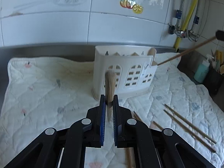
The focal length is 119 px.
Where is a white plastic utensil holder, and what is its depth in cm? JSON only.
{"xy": [125, 74], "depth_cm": 30.5}
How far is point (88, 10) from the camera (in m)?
0.353
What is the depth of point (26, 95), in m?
0.286
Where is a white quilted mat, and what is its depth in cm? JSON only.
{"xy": [51, 97], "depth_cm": 30.3}
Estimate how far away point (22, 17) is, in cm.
28.4
